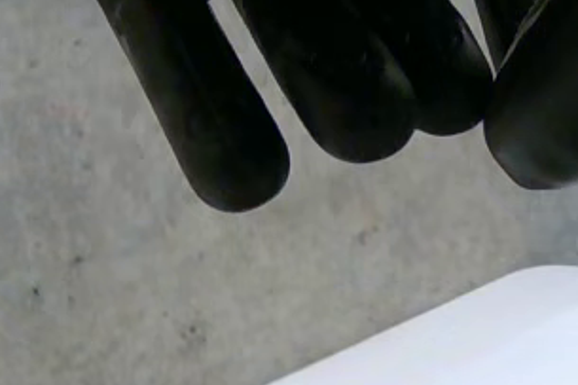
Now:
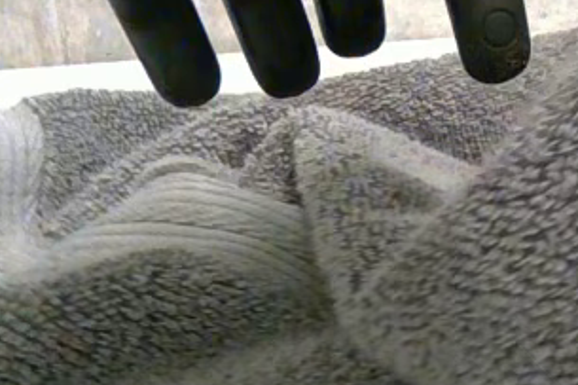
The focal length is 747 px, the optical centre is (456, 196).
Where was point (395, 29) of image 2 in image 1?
[297, 356]
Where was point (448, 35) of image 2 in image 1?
[350, 341]
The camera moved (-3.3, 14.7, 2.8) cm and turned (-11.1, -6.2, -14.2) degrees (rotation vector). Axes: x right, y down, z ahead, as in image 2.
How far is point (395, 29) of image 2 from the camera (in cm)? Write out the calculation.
In image 1: (297, 356)
Lens distortion: small
Corrected for the turn = (297, 356) rotated by (11.1, 6.2, 14.2) degrees = (366, 176)
Disparity in y = 176 - 29 = 147 px
Pixels from centre = 176 - 196 = -20 px
Depth = (focal length × move down - pixels from centre × move ahead) / disparity = (747 × 14.7 - (-20) × 2.8) / 147 = (10980.9 - (-56)) / 147 = 11036.9 / 147 = 75.1 cm
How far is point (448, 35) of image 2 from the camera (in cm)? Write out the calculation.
In image 1: (350, 341)
Lens distortion: small
Corrected for the turn = (350, 341) rotated by (11.1, 6.2, 14.2) degrees = (418, 175)
Disparity in y = 175 - 35 = 140 px
Pixels from centre = 175 - 196 = -21 px
Depth = (focal length × move down - pixels from centre × move ahead) / disparity = (747 × 14.7 - (-21) × 2.8) / 140 = (10980.9 - (-58.8)) / 140 = 11039.7 / 140 = 78.9 cm
